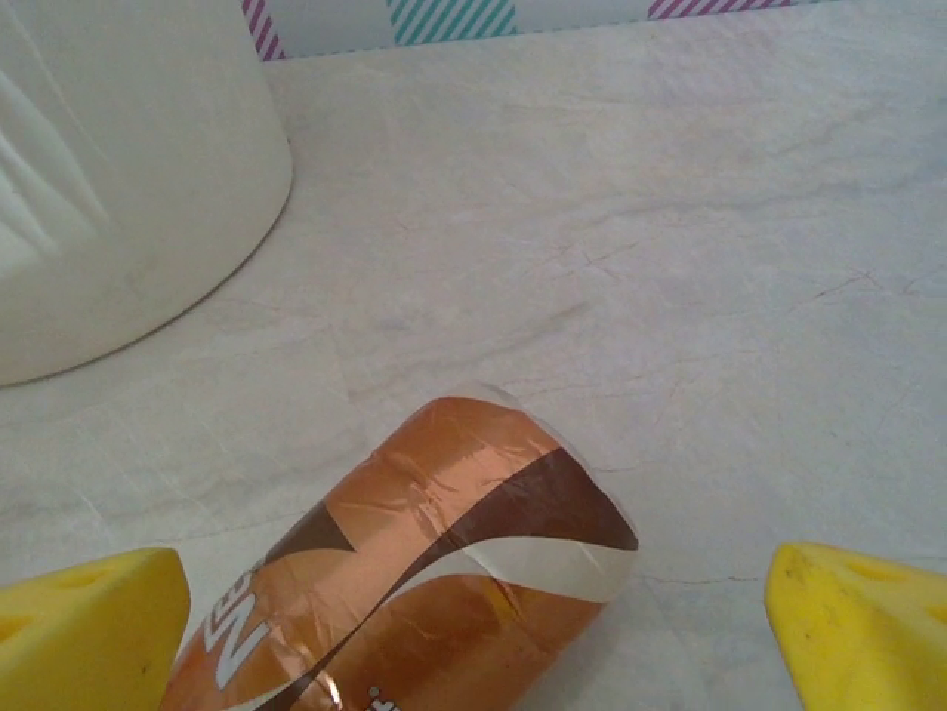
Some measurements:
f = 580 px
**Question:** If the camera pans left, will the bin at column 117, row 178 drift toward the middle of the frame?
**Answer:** yes

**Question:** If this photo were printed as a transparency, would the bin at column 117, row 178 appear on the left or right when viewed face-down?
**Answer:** right

